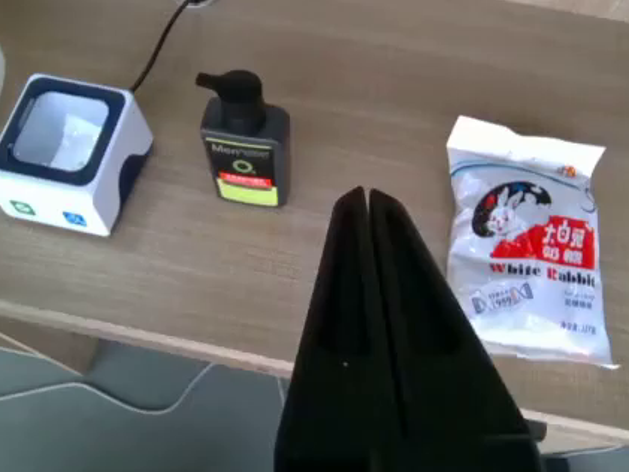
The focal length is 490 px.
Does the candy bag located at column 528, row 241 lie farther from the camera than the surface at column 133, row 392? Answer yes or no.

No

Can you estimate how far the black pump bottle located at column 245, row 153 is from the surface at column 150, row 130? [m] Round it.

Somewhere around 0.16 meters.

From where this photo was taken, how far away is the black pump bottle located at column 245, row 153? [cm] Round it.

38 centimeters.

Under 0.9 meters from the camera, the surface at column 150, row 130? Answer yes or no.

Yes

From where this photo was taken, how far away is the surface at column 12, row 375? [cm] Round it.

Depth: 106 centimeters.

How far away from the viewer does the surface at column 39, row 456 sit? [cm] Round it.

The depth is 99 centimeters.

